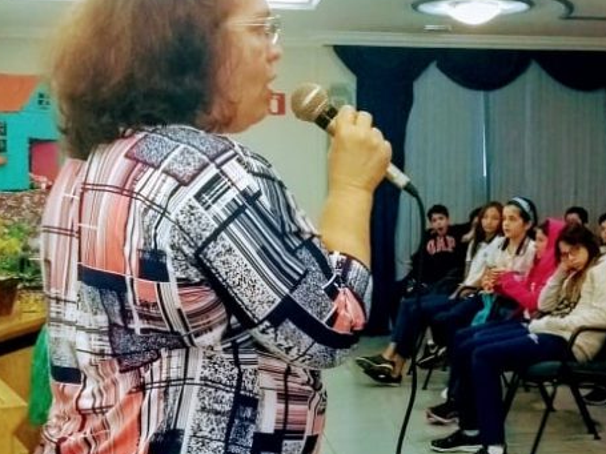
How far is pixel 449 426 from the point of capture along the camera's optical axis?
5.06 metres

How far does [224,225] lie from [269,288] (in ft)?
0.22

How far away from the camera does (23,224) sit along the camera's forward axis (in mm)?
3638

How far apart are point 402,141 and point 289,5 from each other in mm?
1856

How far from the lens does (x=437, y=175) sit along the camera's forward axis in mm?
8533

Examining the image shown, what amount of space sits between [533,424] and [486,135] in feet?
13.2

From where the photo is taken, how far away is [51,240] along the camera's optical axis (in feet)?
3.41

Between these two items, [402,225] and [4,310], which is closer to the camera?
[4,310]

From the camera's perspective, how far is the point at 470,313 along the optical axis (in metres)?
5.93

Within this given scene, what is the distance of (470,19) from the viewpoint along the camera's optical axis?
680cm

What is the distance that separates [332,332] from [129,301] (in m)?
0.18

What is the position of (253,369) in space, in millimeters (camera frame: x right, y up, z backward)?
(-45, -132, -946)

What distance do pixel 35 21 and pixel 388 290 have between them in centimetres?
341

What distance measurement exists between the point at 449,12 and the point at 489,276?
206cm

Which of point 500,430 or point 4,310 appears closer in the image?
point 4,310

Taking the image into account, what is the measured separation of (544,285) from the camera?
199 inches

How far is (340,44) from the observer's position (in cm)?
824

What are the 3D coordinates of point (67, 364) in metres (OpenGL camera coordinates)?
(-0.23, -0.13, -1.02)

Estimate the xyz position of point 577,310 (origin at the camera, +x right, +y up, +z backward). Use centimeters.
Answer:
(124, -38, -447)

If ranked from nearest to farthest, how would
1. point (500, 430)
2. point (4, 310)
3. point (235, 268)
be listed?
point (235, 268)
point (4, 310)
point (500, 430)

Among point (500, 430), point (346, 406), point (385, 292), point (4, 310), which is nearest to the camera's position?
point (4, 310)

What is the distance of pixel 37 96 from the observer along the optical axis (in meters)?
4.20

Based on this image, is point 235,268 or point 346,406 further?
point 346,406
